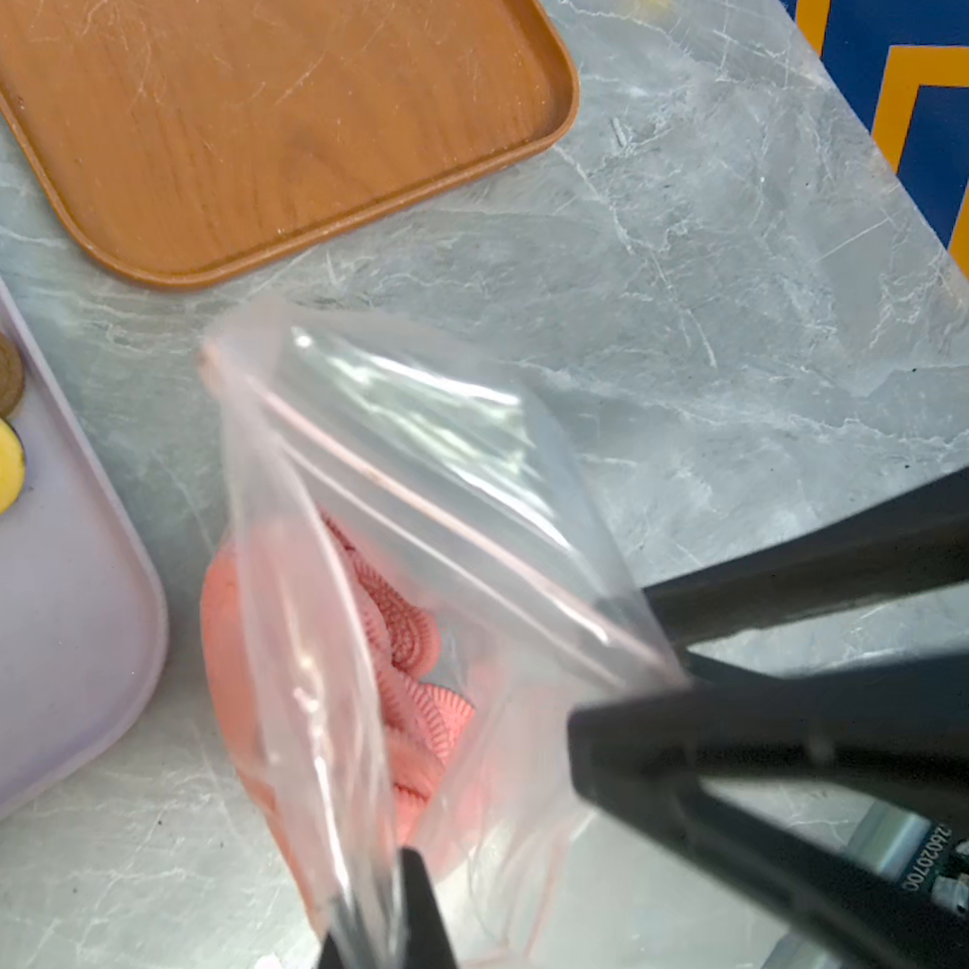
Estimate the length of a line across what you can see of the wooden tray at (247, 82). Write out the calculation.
True size ~ 22.1 cm
Opposite edges: (0, 105), (576, 105)
Size in the image = 576 - 0 = 576 px
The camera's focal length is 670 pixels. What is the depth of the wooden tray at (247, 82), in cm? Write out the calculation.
Distance = focal length * true size / size in the image = 670 * 22.1 / 576 = 25.7 cm
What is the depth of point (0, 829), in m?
0.178
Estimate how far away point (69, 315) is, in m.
0.212
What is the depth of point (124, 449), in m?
0.208
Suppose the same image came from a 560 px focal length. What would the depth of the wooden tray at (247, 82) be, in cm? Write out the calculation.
Distance = focal length * true size / size in the image = 560 * 22.1 / 576 = 21.5 cm
